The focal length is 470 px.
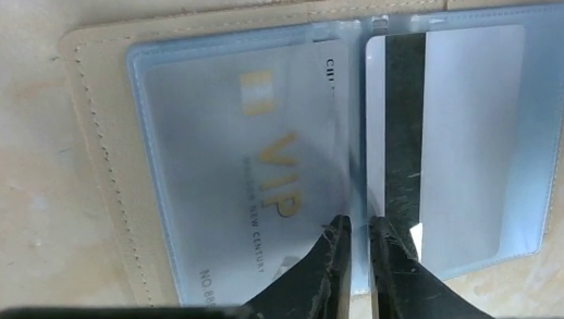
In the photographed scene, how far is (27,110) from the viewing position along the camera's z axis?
120 millimetres

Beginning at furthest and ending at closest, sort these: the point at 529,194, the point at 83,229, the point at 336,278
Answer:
the point at 529,194, the point at 83,229, the point at 336,278

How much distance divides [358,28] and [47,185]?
90 mm

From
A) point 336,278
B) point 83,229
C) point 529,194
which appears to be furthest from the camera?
point 529,194

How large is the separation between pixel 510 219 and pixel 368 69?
8.7 cm

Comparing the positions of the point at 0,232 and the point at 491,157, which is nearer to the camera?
the point at 0,232

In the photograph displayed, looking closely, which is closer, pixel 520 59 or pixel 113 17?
pixel 113 17

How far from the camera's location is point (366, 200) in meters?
0.145

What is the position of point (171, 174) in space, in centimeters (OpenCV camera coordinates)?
(-2.7, 0.4, 12.6)

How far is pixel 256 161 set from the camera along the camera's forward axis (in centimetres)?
13.1

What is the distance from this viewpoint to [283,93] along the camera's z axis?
0.418 feet

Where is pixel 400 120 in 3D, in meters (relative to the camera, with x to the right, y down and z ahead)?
(0.035, -0.012, 0.137)

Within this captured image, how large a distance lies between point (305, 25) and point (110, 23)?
47mm

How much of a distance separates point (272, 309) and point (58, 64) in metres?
0.078

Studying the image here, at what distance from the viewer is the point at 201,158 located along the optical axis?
126mm

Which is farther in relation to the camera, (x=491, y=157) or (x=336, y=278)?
(x=491, y=157)

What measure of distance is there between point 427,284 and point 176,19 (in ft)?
0.278

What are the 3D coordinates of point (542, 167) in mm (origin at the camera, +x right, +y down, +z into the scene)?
(97, 3, 162)

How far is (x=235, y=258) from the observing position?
13.9 centimetres

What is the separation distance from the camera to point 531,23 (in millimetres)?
139

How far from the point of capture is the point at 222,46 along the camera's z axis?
120 millimetres

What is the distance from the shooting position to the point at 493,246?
0.555ft

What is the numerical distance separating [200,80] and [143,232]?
46mm
